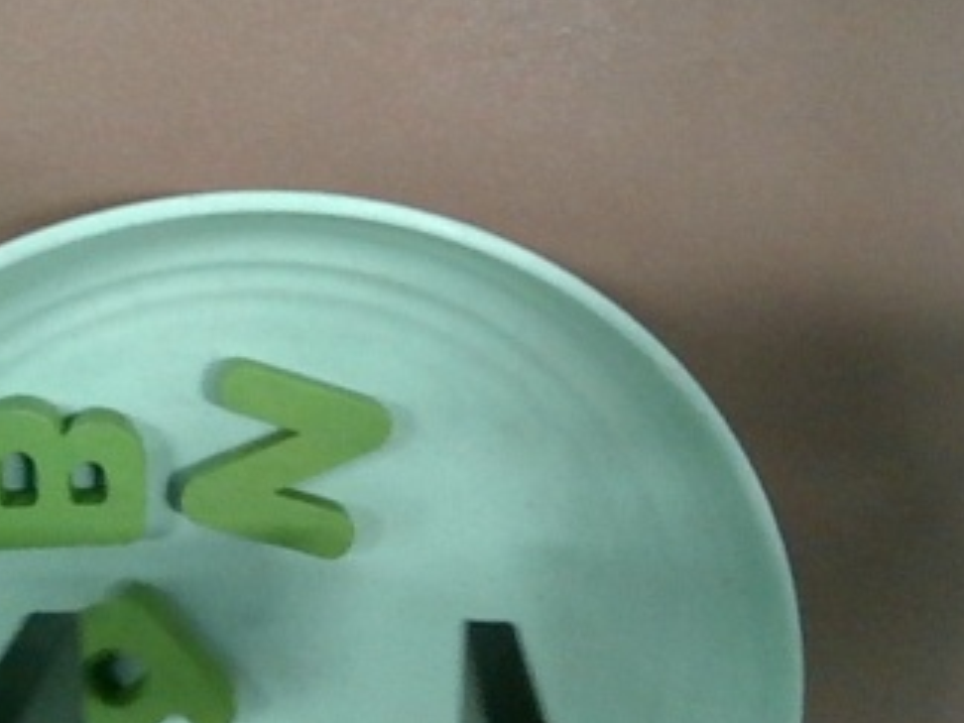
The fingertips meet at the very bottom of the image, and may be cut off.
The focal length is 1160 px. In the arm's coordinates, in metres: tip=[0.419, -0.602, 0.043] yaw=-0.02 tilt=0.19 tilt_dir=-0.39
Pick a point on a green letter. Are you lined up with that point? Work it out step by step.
Green letter: at (236, 492)
Spot straight below the gripper: (244, 592)
Error right in the picture ≈ -0.001 m
Error up in the picture ≈ 0.021 m
Picture right, in the arm's axes = (cos(yaw), sin(yaw)) = (cos(-0.02), sin(-0.02)) = (1.000, -0.020)
Picture up, in the arm's axes = (-sin(yaw), cos(yaw)) = (0.020, 1.000)
Move = error right · picture right + error up · picture up = -0.001 · (1.000, -0.020) + 0.021 · (0.020, 1.000) = (-0.001, 0.021) m
New position = tip + move = (0.419, -0.602) + (-0.001, 0.021) = (0.418, -0.581) m
Length of the move = √((-0.001)² + 0.021²) = 0.021 m
Lined up (within 0.02 m)? 0.021 ≥ 0.02, so no
